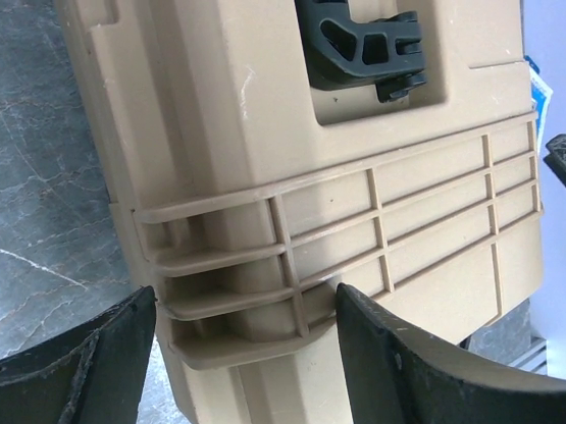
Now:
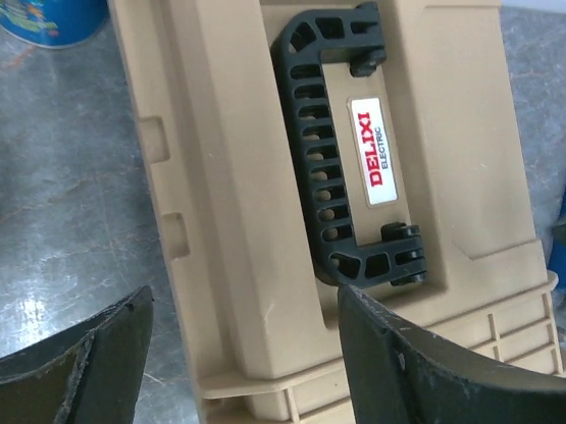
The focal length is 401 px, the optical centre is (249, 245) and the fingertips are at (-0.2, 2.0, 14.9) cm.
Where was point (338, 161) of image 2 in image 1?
out of view
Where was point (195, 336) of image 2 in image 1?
[133, 149]
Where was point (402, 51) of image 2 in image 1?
out of view
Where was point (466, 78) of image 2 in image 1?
out of view
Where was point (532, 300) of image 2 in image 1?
[520, 126]
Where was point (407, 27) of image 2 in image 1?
out of view
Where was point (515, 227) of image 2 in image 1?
[509, 41]
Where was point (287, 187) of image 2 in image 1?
out of view
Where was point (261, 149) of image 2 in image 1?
out of view
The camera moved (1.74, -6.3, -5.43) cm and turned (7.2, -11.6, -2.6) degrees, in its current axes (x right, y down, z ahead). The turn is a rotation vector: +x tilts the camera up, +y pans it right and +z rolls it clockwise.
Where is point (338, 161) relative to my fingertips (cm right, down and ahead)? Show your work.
In image 1: out of view, so can't triangulate
Depth ≈ 19.2 cm
Right of the camera = (x - centre x) · depth / focal length = (338 - 249) · 19.2 / 401 = 4.3 cm
Down from the camera = (y - centre y) · depth / focal length = (161 - 245) · 19.2 / 401 = -4.0 cm
From the fingertips = (right, down, depth) - fingertips = (4.3, -4.0, 19.2) - (-0.2, 2.0, 14.9) = (4.5, -6.0, 4.3) cm
Would closing now pinch that exact spot? no
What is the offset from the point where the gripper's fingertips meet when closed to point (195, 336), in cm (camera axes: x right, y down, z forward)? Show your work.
In image 1: (133, 149)
Lens distortion: small
With the camera's turn undone = (133, 149) rotated by (-7.2, 11.6, 2.6) degrees = (222, 200)
Disparity in y = 200 - 336 = -136 px
Pixels from centre = 200 - 245 = -45 px
Depth = (focal length · move down - pixels from centre · move ahead) / disparity = (401 · (-6.3) - (-45) · (-5.43)) / (-136) = (-2526.3 - 244.35) / (-136) = -2770.65 / (-136) = 20.4 cm
Right of the camera = (x - centre x) · depth / focal length = (195 - 249) · 20.4 / 401 = -2.7 cm
Down from the camera = (y - centre y) · depth / focal length = (336 - 245) · 20.4 / 401 = 4.6 cm
From the fingertips = (right, down, depth) - fingertips = (-2.7, 4.6, 20.4) - (-0.2, 2.0, 14.9) = (-2.5, 2.6, 5.5) cm
Would closing now pinch that exact spot? no
